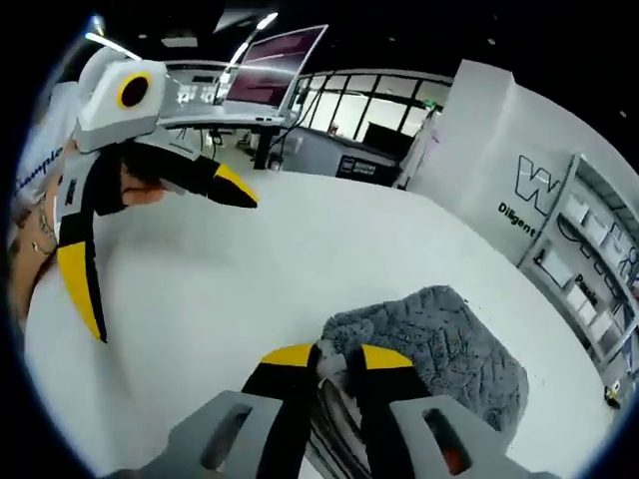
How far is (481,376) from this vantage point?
10.2cm

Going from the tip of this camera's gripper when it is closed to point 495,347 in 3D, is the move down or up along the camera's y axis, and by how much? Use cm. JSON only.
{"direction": "down", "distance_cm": 2.8}

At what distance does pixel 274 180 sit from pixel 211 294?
9.51 inches

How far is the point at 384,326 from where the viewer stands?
0.418 ft

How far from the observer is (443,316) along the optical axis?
13.8 cm

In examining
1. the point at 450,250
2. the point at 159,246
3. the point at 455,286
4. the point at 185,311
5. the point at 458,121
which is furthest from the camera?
the point at 458,121

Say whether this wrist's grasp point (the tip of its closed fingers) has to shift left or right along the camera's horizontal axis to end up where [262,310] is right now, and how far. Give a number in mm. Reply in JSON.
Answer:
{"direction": "left", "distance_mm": 62}

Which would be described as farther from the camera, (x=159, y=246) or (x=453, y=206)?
(x=453, y=206)

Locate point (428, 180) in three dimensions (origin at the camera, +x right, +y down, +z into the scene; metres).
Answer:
(1.154, -0.802, 2.188)

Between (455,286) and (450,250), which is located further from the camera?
(450,250)

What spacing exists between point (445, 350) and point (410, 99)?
3865 millimetres

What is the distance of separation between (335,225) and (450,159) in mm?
2348

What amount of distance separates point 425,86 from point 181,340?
3.955 metres

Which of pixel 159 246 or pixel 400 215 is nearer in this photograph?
pixel 159 246

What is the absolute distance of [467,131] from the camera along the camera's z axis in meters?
1.713

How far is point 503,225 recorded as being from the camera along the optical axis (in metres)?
1.732

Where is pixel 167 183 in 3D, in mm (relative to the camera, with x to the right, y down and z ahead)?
(-139, -56, 135)

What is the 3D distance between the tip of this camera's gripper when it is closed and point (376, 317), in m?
0.022

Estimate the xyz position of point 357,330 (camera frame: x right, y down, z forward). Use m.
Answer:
(0.016, 0.048, 0.117)

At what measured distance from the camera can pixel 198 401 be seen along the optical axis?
8.0 cm

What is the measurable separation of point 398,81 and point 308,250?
4.144 m

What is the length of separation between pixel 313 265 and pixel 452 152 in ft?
8.064

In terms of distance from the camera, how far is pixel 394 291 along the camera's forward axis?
22.5cm

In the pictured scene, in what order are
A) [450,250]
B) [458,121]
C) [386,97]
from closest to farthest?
[450,250] → [458,121] → [386,97]

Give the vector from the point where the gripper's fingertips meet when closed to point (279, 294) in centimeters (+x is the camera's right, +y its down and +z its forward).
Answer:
(-5.3, -1.8, 3.8)

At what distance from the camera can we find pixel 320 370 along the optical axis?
0.087 m

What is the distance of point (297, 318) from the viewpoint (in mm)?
156
